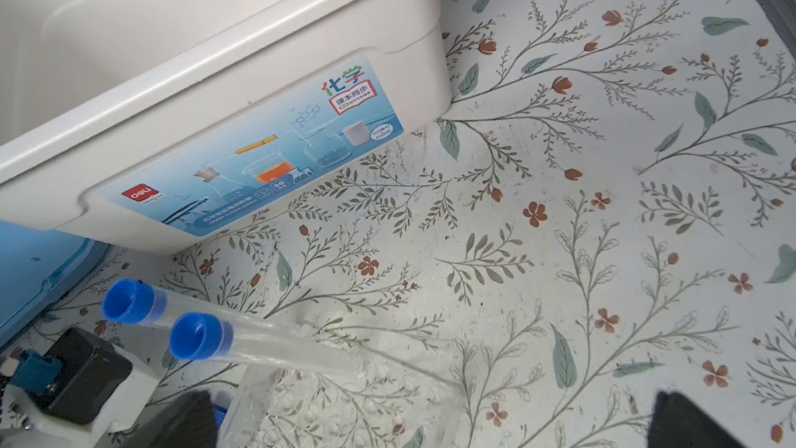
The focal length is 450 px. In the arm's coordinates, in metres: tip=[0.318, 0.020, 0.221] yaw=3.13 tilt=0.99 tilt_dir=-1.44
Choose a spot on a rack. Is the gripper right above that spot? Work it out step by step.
Rack: pixel (344, 437)
Where the gripper would land: (500, 426)
Error right in the image ≈ -0.100 m
Error up in the image ≈ -0.005 m
Image right, in the arm's axes = (cos(yaw), sin(yaw)) = (cos(3.13), sin(3.13)) = (-1.000, 0.012)
Image up, in the arm's axes = (-sin(yaw), cos(yaw)) = (-0.012, -1.000)
Move = error right × image right + error up × image up = -0.100 × (-1.000, 0.012) + (-0.005) × (-0.012, -1.000) = (0.100, 0.004) m
Target = tip + move = (0.318, 0.020) + (0.100, 0.004) = (0.418, 0.024) m
Distance to move = √(0.100² + 0.004²) = 0.100 m
Lined up (within 0.02 m)? 0.100 ≥ 0.02, so no
